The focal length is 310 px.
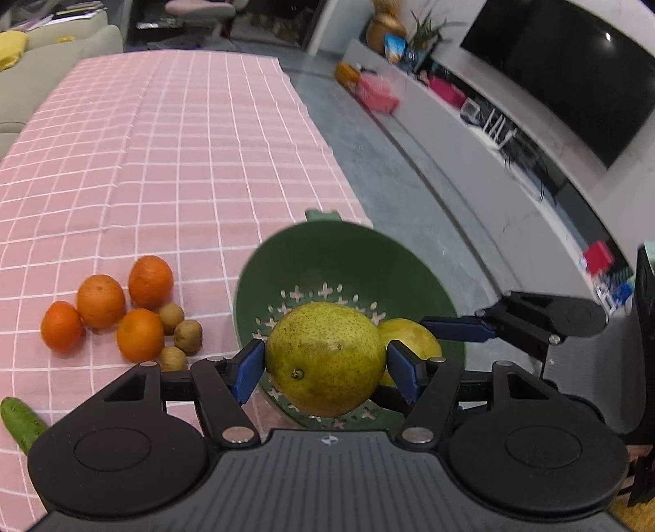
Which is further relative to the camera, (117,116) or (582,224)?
(582,224)

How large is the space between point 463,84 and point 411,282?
199.1 centimetres

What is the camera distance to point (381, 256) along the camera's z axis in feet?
0.983

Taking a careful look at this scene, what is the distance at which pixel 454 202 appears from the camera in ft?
4.721

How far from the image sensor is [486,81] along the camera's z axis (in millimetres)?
1416

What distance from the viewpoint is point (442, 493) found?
4.3 cm

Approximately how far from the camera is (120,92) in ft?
1.384

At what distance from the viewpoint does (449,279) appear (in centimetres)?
107.9

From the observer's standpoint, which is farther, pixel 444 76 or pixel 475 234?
pixel 444 76

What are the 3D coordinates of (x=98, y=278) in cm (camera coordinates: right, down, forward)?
(-19.7, 0.5, 20.6)

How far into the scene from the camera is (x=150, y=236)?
0.938 feet

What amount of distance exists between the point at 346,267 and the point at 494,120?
168.1 centimetres

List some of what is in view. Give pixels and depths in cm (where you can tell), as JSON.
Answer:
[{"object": "green colander", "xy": [328, 254], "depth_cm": 28.9}, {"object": "green-yellow pear", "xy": [324, 364], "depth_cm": 12.3}, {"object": "pink checked cloth", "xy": [164, 164], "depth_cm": 35.3}, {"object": "cucumber", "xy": [19, 424]}]

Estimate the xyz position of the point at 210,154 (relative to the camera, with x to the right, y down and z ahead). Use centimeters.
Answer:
(-17.2, -17.2, 39.5)

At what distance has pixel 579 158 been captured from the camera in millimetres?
1052

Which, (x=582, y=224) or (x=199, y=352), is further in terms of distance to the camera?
(x=582, y=224)

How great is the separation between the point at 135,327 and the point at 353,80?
2.240m

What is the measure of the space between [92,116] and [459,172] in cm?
162.6
